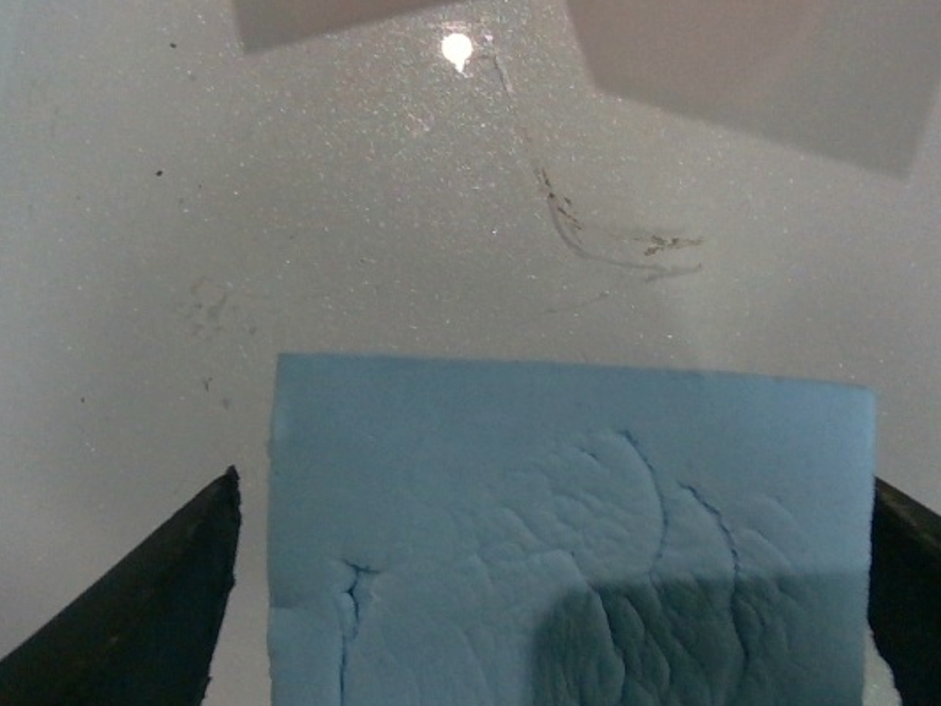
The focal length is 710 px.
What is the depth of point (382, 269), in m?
0.139
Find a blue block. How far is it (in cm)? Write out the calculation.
Pixel: (525, 551)
Endpoints: (269, 548), (869, 548)
Apparent size = 869 - 269 = 600 px
Actual size ≈ 6.0 cm
Depth = focal length · actual size / apparent size = 710 · 6.0 / 600 = 7.1 cm
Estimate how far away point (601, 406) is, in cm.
6.9
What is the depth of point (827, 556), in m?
0.068
